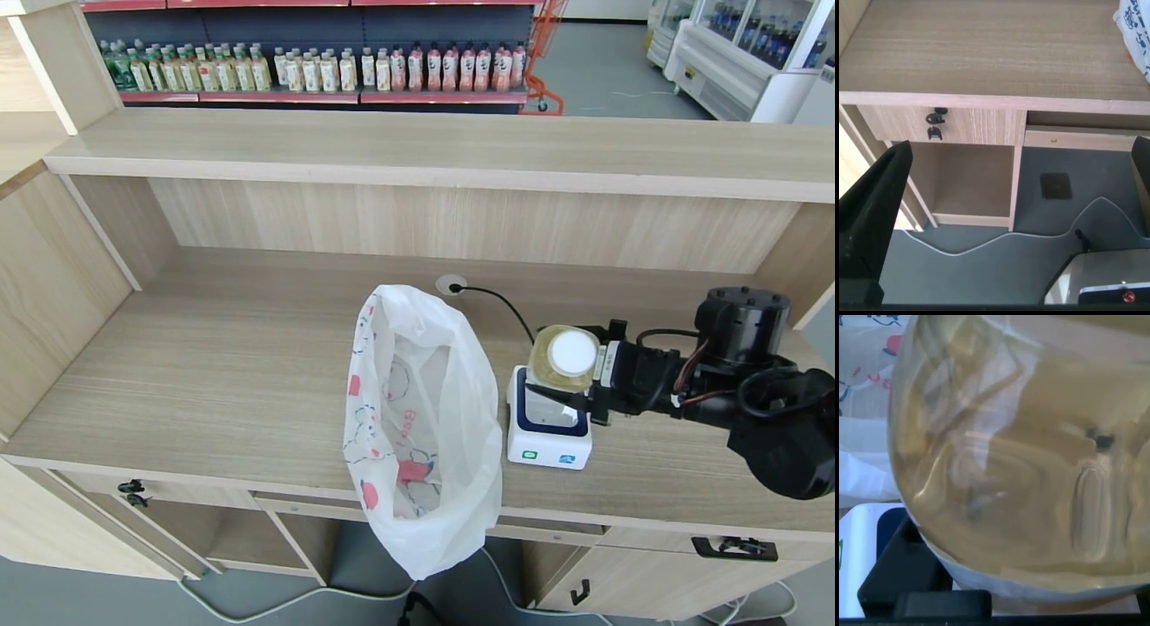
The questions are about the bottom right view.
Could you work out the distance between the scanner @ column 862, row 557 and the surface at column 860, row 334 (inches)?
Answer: 8.1
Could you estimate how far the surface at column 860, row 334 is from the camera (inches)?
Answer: 10.1
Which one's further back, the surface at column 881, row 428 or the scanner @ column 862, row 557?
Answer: surface at column 881, row 428
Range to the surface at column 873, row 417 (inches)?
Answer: 9.6
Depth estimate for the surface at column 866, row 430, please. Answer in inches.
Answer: 9.1
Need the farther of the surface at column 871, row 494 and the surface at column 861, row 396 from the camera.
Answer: surface at column 861, row 396
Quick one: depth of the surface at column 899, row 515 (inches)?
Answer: 6.4
